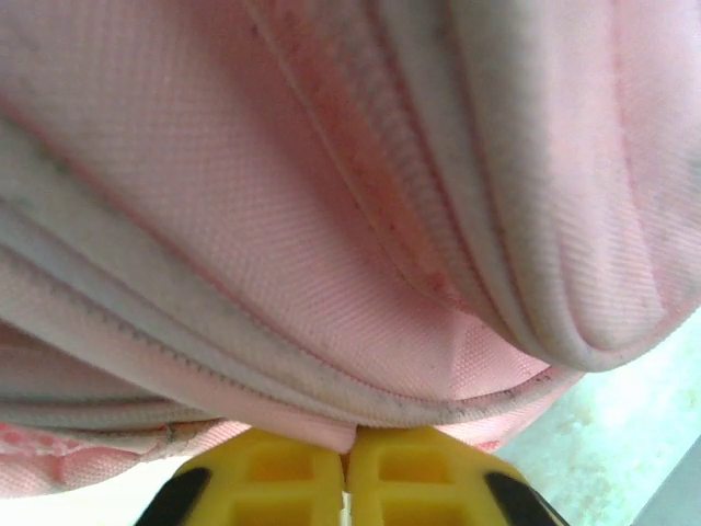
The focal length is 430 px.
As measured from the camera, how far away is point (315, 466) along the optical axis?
6.7 centimetres

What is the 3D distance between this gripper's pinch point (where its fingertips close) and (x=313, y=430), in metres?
0.026

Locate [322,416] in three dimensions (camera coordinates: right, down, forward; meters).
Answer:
(-0.003, 0.024, 0.070)

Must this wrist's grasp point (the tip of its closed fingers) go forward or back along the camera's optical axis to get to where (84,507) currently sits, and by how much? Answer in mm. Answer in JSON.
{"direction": "forward", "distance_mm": 58}

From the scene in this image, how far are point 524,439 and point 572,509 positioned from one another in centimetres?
16.2

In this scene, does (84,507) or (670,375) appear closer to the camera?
(84,507)

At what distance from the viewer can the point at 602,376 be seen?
33.1 cm

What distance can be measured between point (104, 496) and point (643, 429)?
0.471m

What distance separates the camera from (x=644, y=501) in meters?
0.503

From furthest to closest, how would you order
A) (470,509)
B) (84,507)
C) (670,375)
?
1. (670,375)
2. (84,507)
3. (470,509)

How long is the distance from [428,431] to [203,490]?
0.038 m

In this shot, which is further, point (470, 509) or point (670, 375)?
point (670, 375)

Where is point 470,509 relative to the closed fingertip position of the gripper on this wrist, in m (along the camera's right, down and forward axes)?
(0.016, -0.003, -0.038)

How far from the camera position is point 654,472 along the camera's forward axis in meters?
0.485

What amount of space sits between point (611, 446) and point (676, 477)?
253mm

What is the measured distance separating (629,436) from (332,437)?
0.454 metres

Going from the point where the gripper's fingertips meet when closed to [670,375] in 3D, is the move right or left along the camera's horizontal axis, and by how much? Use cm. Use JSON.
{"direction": "right", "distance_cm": 31.2}

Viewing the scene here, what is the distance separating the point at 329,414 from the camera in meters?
0.070

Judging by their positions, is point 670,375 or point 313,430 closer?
point 313,430

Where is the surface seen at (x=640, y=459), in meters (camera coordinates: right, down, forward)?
(0.310, 0.202, 0.445)

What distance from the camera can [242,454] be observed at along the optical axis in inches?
2.68

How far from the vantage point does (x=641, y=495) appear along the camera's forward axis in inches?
19.31

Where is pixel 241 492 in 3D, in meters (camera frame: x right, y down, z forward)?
(-0.014, 0.031, 0.058)

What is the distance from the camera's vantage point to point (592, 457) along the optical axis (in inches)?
14.80

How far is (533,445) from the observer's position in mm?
311

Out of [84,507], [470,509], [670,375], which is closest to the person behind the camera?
[470,509]
